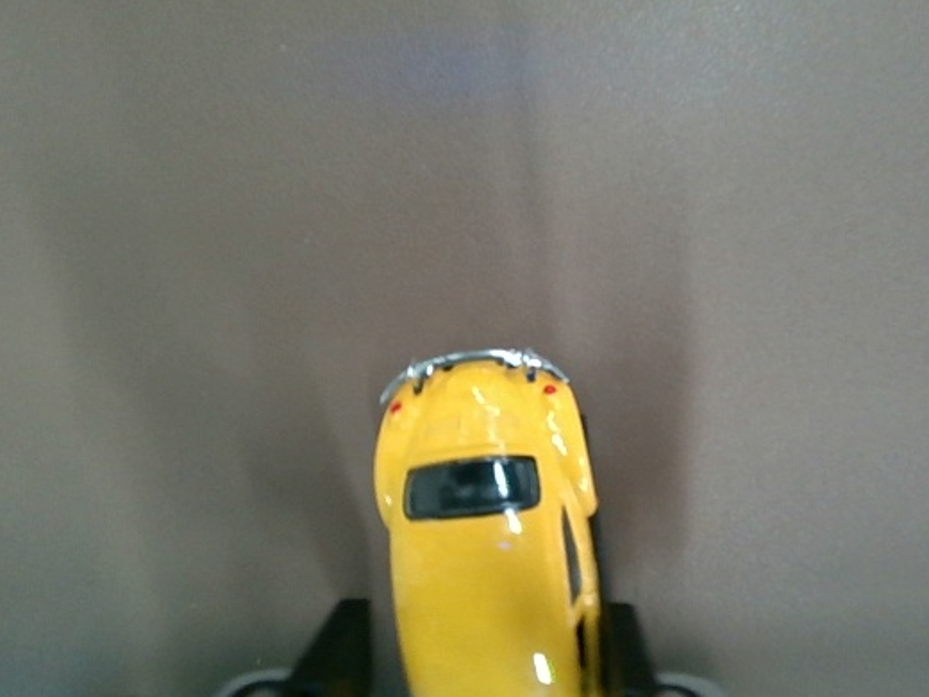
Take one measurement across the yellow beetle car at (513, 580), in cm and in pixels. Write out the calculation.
Actual size ≈ 3.8 cm
Edges: (396, 599), (595, 567)
Size in the image = √((595 - 396)² + (599 - 567)²) = 202 px
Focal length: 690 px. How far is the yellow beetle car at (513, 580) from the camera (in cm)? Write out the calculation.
Depth = focal length · actual size / size in the image = 690 · 3.8 / 202 = 13.0 cm
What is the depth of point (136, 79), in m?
0.15
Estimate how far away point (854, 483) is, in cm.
15.7
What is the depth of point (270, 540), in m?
0.17
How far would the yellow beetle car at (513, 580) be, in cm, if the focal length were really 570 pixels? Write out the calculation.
Depth = focal length · actual size / size in the image = 570 · 3.8 / 202 = 10.7 cm
